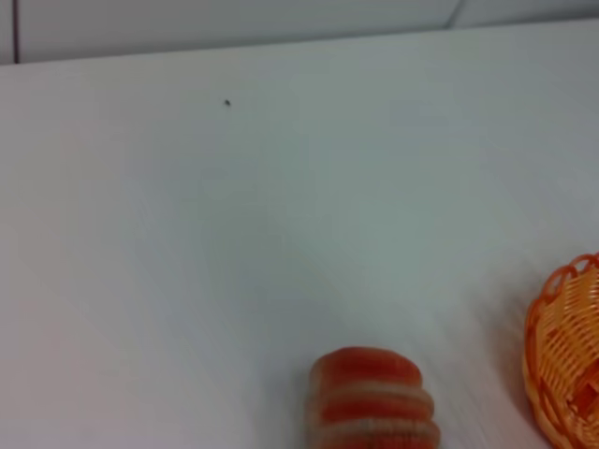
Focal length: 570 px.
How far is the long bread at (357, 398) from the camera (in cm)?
26.4
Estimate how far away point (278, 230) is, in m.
0.339
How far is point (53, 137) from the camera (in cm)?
32.6
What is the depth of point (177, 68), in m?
0.398
